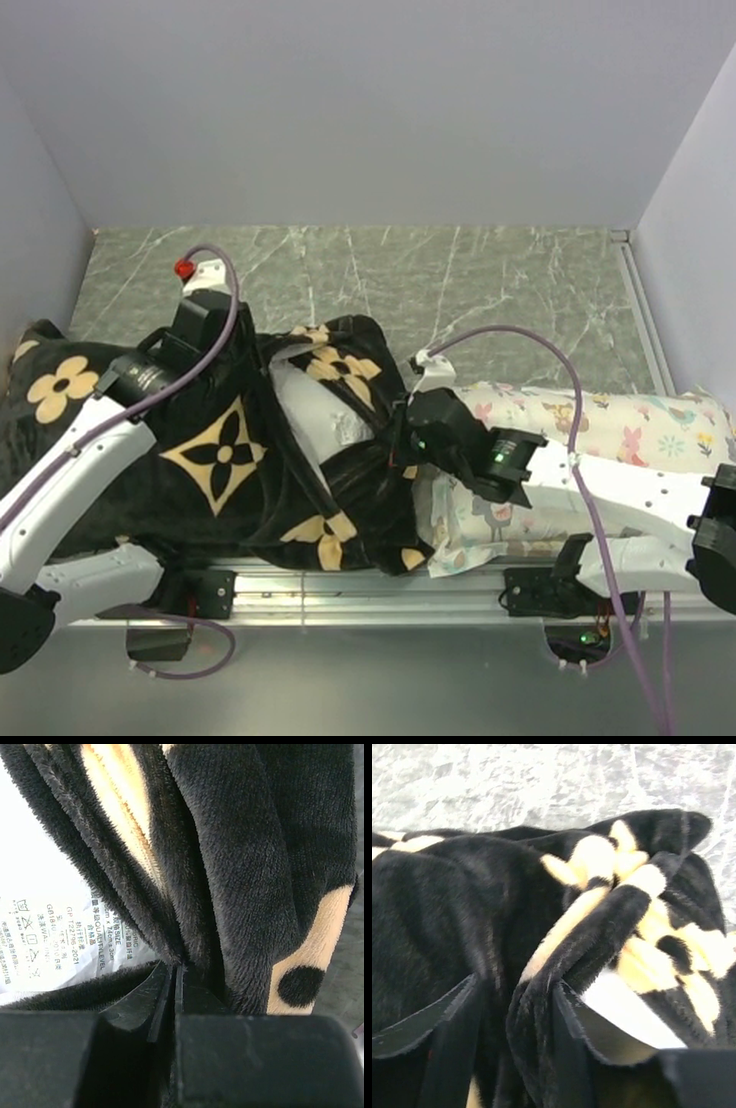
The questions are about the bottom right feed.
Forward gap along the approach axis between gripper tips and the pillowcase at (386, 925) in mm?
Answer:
Approx. 28 millimetres.
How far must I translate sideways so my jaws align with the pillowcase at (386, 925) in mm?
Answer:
64 millimetres to the left, roughly.
